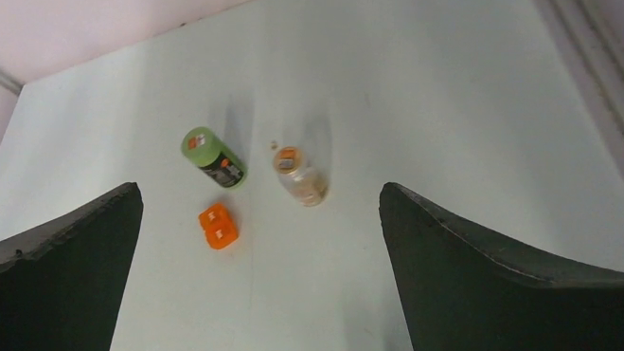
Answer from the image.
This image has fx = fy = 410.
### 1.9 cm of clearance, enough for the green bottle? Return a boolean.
false

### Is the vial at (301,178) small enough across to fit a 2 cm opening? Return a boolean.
false

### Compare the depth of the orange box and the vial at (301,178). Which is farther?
Probably the orange box.

